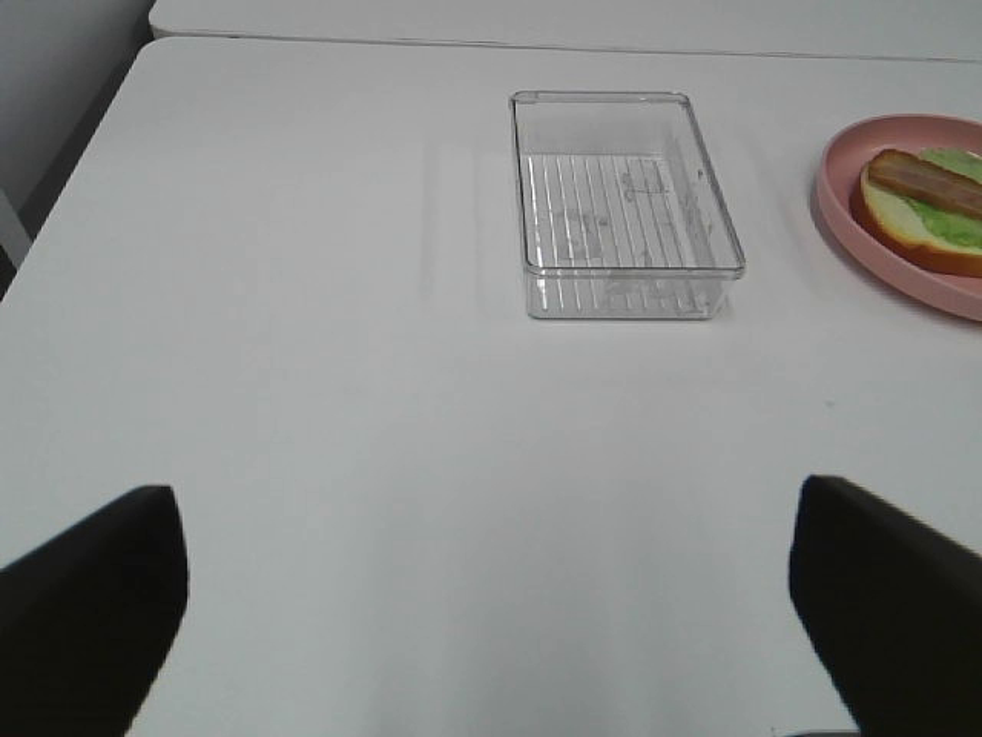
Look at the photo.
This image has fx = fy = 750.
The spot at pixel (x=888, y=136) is 1.9 cm above the tabletop.
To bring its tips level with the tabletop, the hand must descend 24.3 cm.
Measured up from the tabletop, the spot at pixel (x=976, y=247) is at 2.5 cm.
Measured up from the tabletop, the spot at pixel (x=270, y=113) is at 0.0 cm.
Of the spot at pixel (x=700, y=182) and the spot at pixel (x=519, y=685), the spot at pixel (x=700, y=182) is higher.
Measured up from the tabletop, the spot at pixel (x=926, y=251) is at 2.0 cm.
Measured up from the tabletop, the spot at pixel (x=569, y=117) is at 3.0 cm.
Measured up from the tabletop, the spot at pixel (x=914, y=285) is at 1.5 cm.
